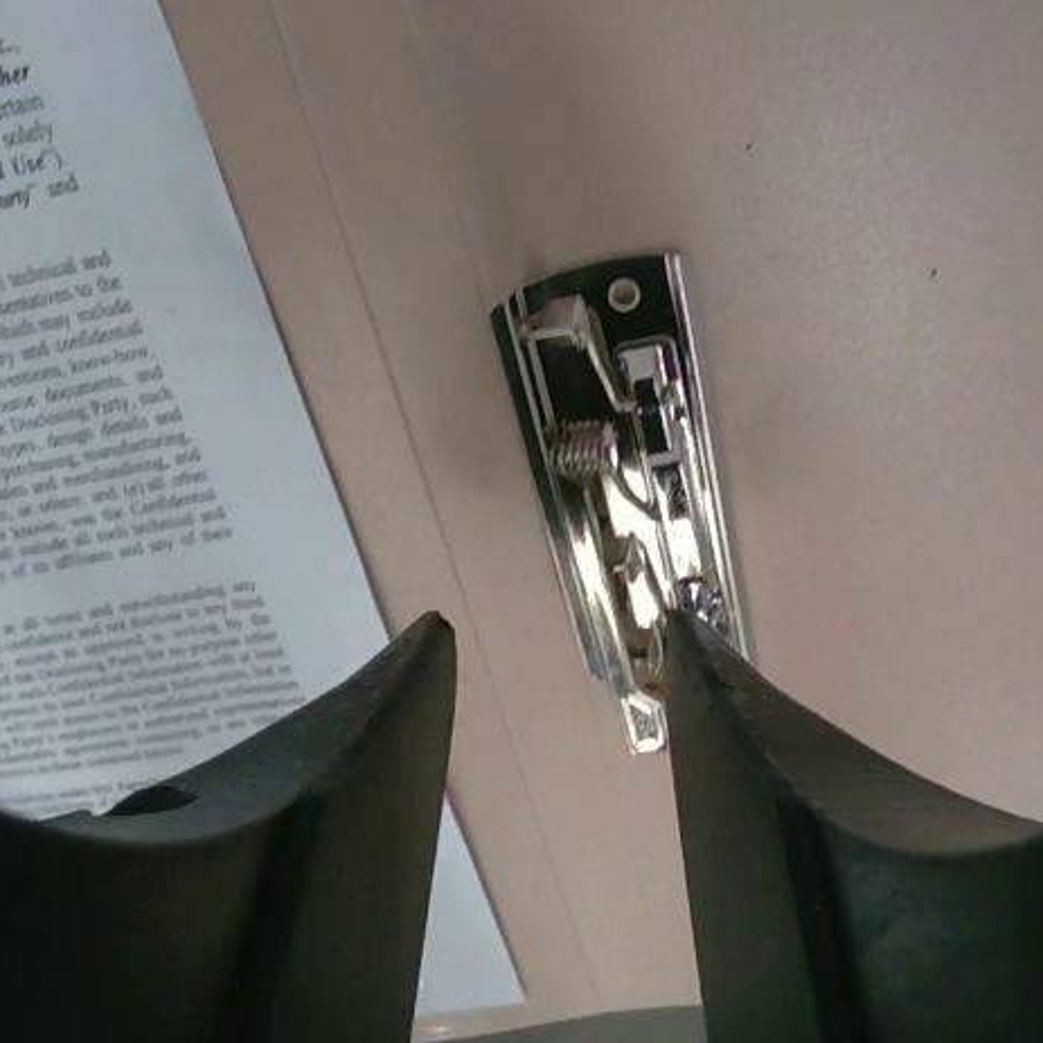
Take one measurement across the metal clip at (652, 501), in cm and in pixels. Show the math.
Physical size ≈ 3.4 cm
Opposite edges: (547, 520), (715, 491)
Apparent size = sqrt((715 - 547)^2 + (520 - 491)^2) = 170 px
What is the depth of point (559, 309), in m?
0.16
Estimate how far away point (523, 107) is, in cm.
14.5
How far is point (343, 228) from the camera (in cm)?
15.4
